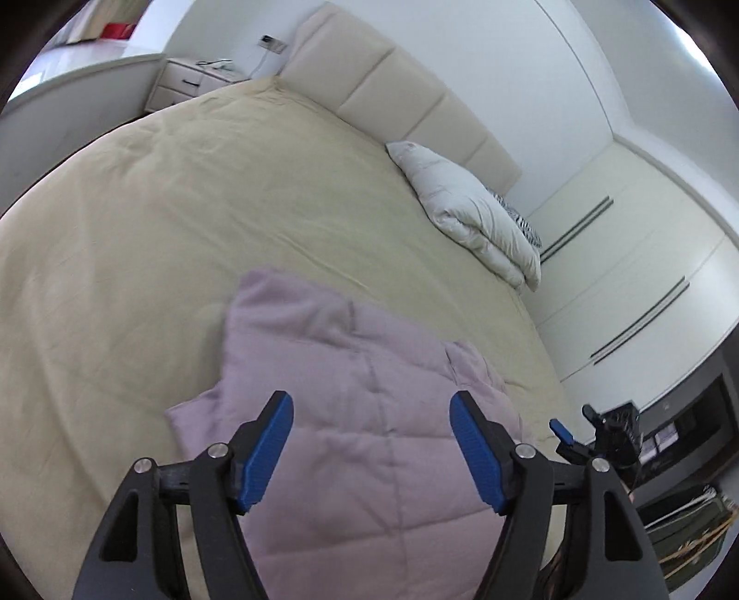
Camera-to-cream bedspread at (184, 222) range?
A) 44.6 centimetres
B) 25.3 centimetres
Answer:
B) 25.3 centimetres
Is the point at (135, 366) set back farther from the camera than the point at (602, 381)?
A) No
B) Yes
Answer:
A) No
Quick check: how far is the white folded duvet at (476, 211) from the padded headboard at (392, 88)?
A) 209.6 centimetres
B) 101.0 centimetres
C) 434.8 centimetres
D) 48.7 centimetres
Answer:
B) 101.0 centimetres
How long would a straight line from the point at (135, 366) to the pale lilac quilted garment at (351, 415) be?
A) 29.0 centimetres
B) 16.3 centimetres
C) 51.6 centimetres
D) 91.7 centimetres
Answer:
B) 16.3 centimetres
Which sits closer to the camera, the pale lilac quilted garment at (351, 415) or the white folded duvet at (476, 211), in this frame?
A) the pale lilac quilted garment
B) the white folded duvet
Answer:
A) the pale lilac quilted garment
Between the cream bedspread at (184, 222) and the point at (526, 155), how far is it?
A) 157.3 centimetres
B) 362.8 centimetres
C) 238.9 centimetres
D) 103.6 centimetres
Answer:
C) 238.9 centimetres
